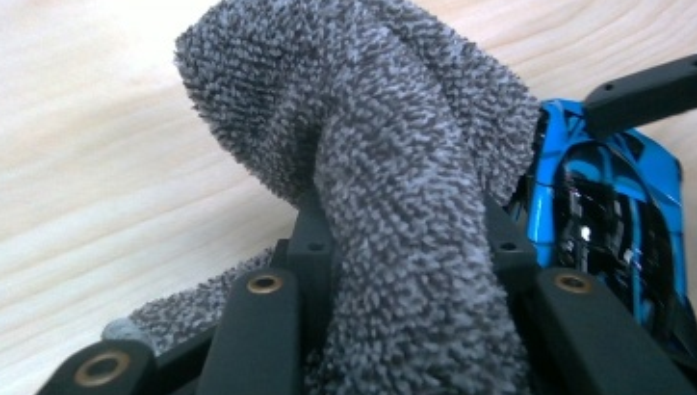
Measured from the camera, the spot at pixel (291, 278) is 7.2 centimeters away.
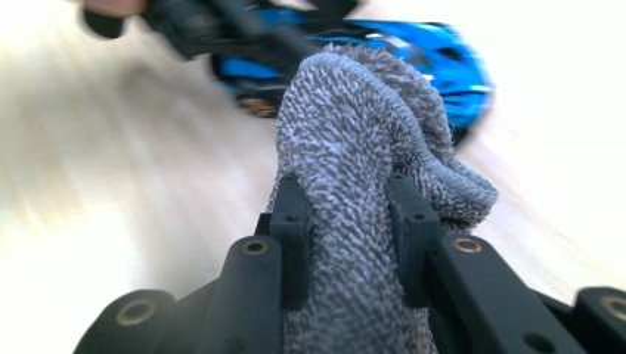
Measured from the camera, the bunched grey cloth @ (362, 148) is 7.4 centimeters away.
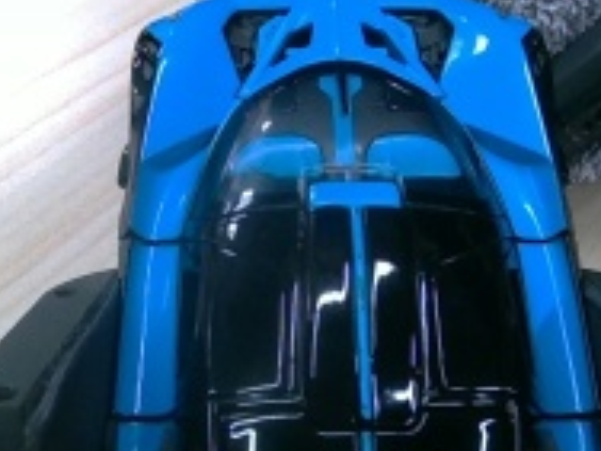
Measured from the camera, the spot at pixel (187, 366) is 7.9 centimeters away.
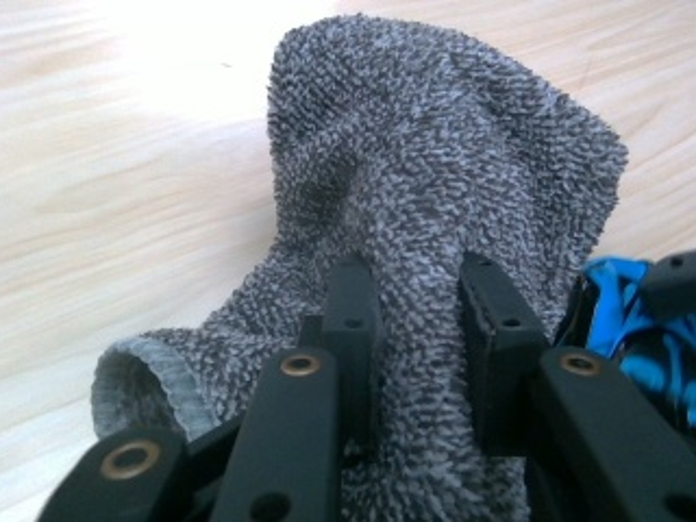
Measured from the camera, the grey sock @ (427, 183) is 8.8 centimeters away.
